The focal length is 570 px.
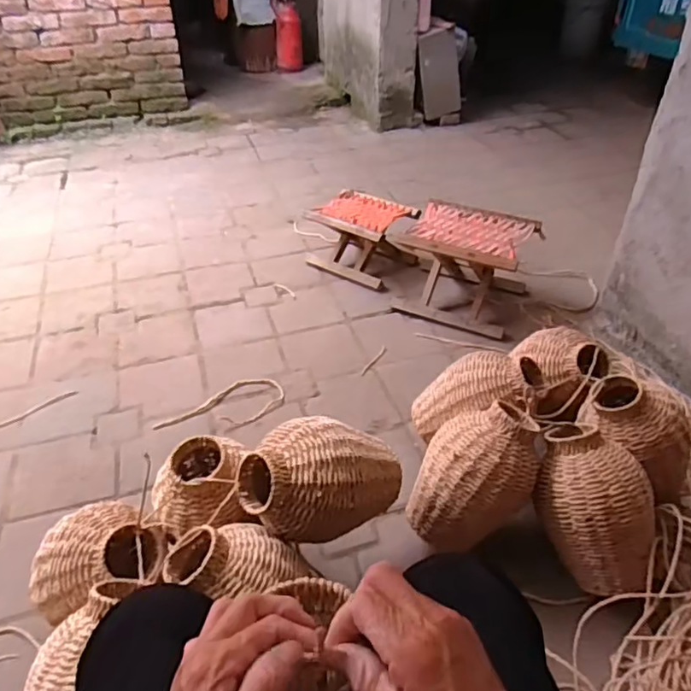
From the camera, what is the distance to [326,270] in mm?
1775

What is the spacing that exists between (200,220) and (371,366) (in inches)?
41.13

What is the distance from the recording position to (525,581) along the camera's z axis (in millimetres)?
992

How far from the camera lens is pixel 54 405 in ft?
4.391

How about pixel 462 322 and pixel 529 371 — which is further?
pixel 462 322

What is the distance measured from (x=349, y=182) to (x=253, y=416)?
142.8 cm

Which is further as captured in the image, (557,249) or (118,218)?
(557,249)

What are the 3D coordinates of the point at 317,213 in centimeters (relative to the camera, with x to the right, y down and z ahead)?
(-8.6, -40.6, 172.8)

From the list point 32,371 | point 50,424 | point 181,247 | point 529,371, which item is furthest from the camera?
point 181,247

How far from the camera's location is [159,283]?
5.714ft

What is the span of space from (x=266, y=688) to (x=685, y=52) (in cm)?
135.1

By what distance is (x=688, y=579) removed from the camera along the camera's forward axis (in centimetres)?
92.4

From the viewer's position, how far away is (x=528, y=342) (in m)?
1.177

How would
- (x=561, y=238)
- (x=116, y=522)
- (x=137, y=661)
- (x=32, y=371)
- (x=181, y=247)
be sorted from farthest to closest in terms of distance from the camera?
(x=561, y=238)
(x=181, y=247)
(x=32, y=371)
(x=116, y=522)
(x=137, y=661)

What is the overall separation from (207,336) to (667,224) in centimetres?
115.1

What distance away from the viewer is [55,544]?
2.519 ft

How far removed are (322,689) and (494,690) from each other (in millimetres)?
106

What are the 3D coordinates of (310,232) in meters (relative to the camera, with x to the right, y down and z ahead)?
(-0.123, -0.397, 1.984)

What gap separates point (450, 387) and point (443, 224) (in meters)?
0.640

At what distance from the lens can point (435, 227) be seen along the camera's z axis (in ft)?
5.043

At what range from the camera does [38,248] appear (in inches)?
76.54

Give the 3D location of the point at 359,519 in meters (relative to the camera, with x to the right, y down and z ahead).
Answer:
(0.020, 0.251, 0.817)
